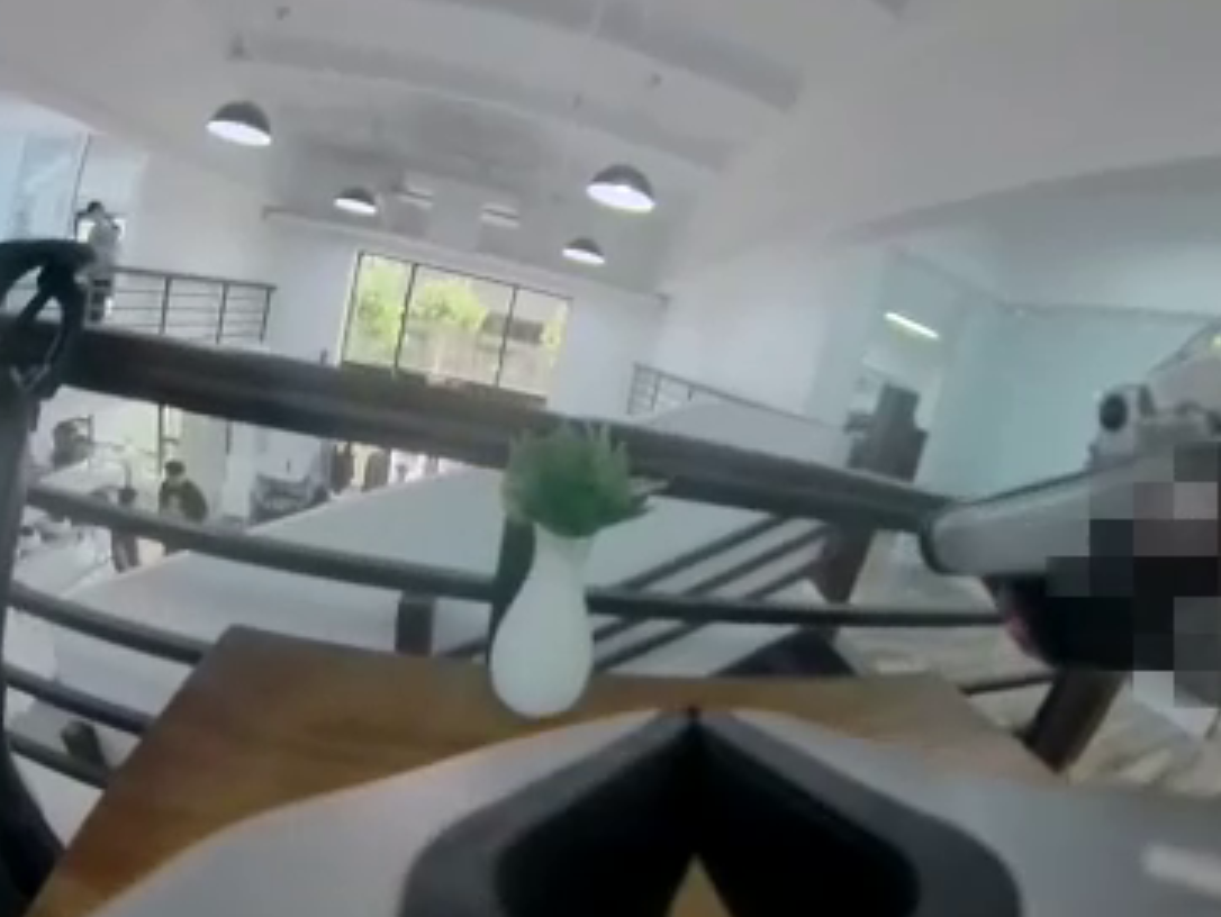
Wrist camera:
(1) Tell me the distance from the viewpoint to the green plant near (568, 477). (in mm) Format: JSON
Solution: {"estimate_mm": 437}
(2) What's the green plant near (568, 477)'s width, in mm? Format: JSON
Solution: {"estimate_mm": 122}
